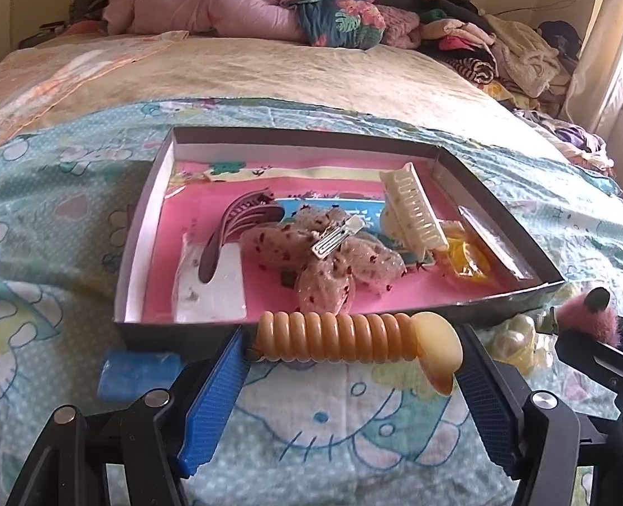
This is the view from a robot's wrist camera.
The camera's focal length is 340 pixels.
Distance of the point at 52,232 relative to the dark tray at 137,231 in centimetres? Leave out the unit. 10.8
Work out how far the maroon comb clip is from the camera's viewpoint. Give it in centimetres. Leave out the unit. 22.7
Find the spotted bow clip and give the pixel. 323,250
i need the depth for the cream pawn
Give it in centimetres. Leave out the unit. Not visible
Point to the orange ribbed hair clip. 339,337
